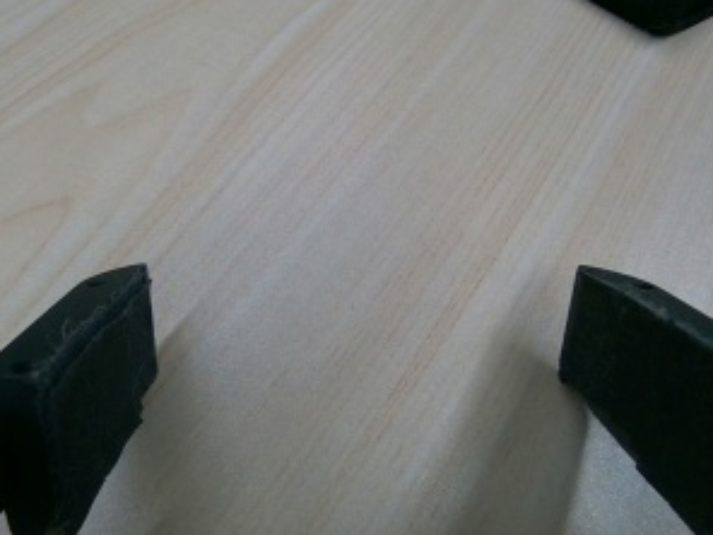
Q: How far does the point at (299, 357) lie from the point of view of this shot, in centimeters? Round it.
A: That's 10 cm.
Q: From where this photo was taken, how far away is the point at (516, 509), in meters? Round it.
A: Looks like 0.10 m.
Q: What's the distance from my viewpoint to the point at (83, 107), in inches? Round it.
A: 5 in or so.
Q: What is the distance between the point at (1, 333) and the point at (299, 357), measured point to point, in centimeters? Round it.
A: roughly 6 cm
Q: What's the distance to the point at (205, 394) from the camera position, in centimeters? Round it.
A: Estimated at 10 cm.
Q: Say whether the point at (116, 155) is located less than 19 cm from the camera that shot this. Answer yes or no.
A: Yes.
